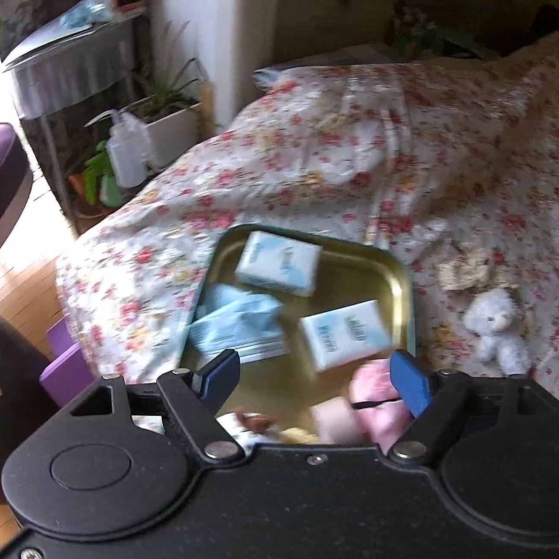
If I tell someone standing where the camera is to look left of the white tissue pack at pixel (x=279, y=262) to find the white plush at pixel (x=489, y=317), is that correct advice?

no

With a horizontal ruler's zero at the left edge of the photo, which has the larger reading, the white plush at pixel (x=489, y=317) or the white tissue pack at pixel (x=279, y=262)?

the white plush

